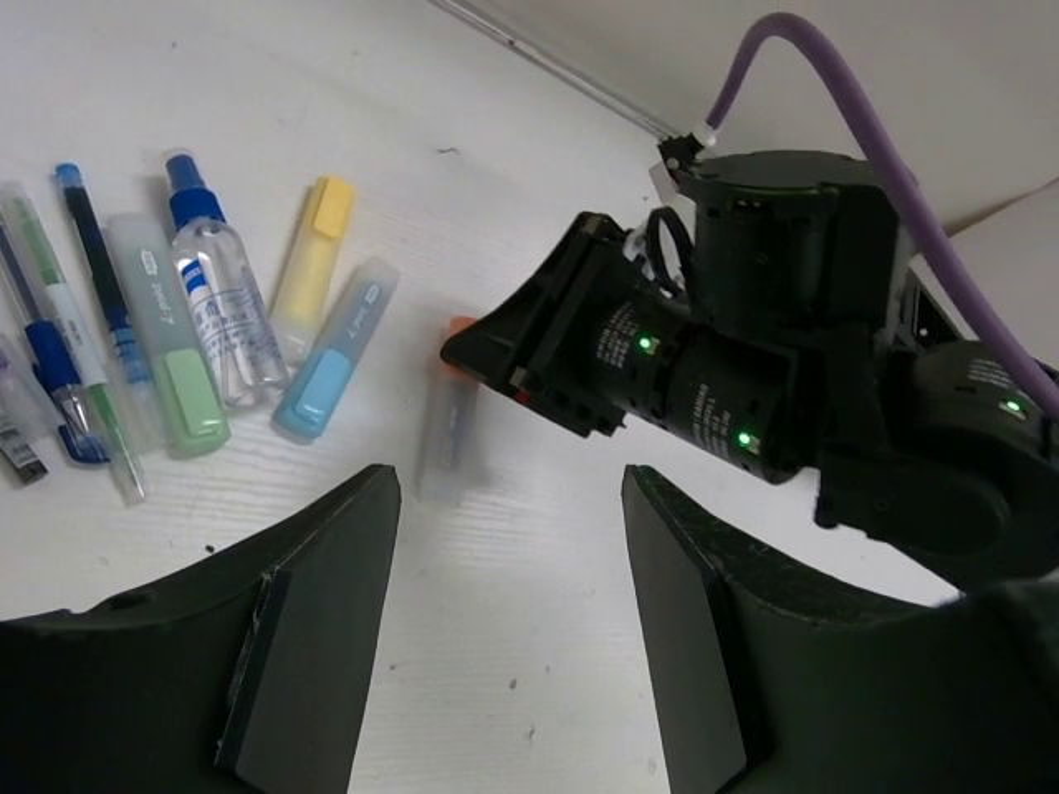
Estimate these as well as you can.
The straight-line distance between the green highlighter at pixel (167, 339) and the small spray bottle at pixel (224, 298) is 3.1 cm.
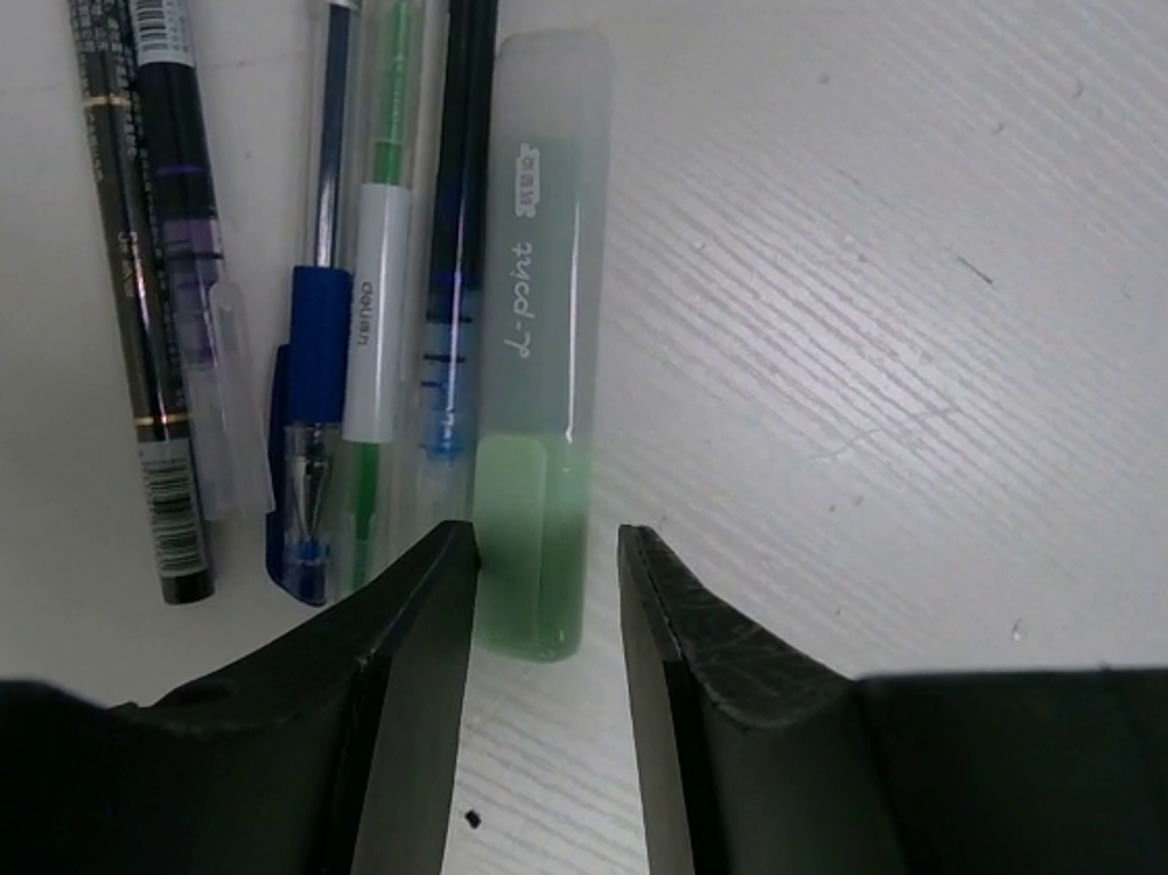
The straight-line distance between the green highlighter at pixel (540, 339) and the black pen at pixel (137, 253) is 7.6 cm.
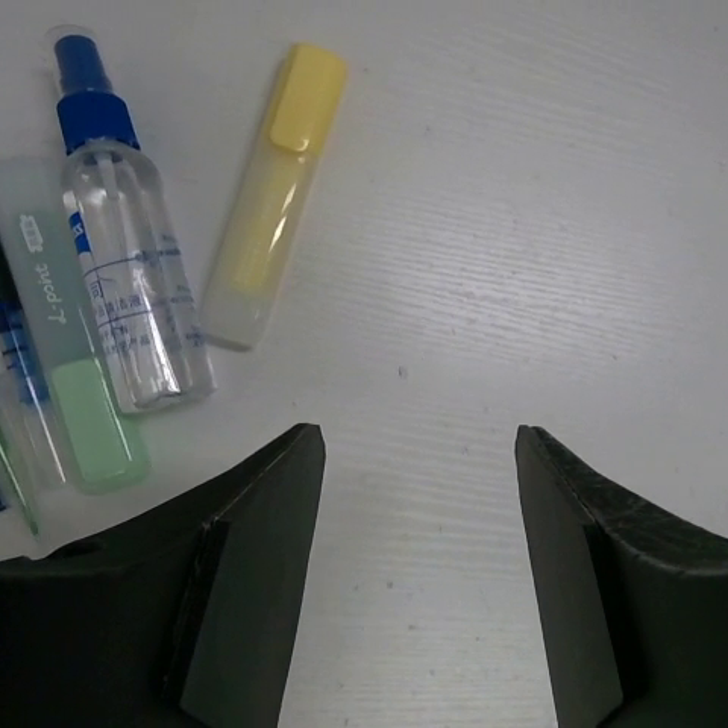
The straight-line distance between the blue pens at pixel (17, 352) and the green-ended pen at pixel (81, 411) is 3.2 cm.
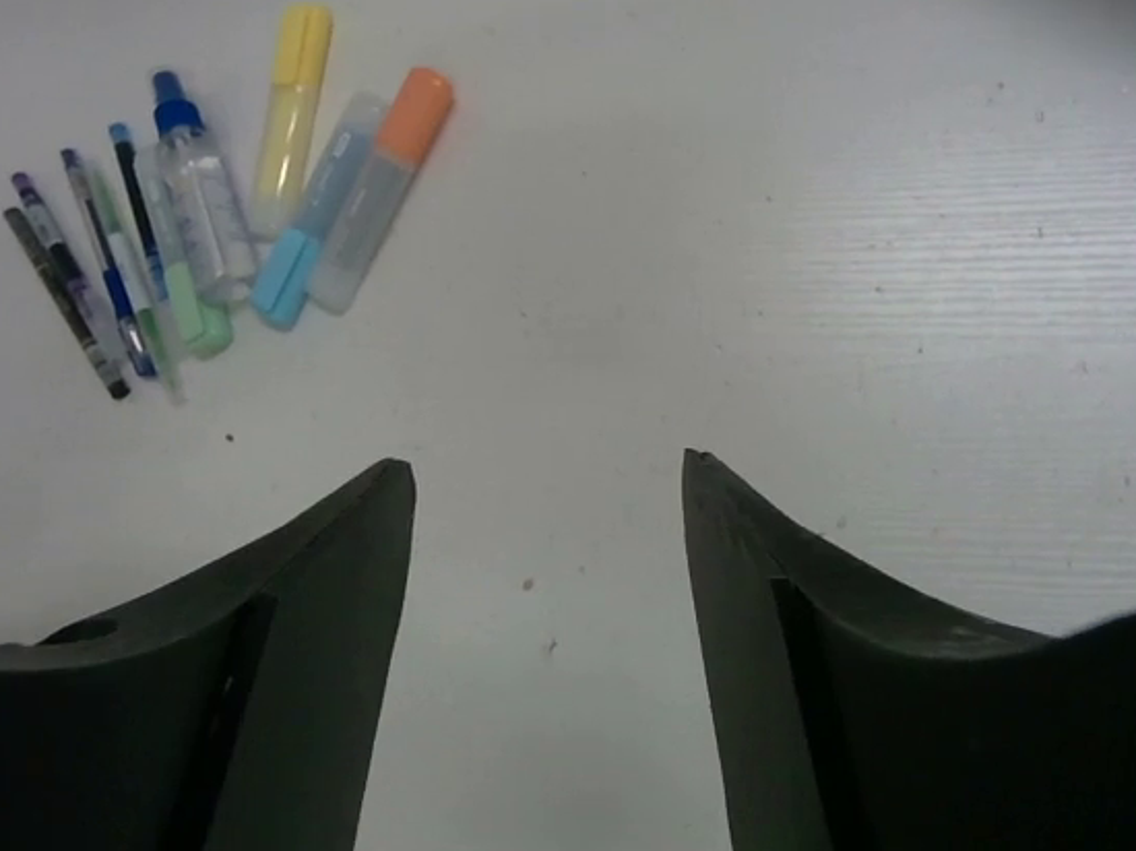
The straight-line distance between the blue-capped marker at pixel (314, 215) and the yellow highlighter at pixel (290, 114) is 5.6 cm.
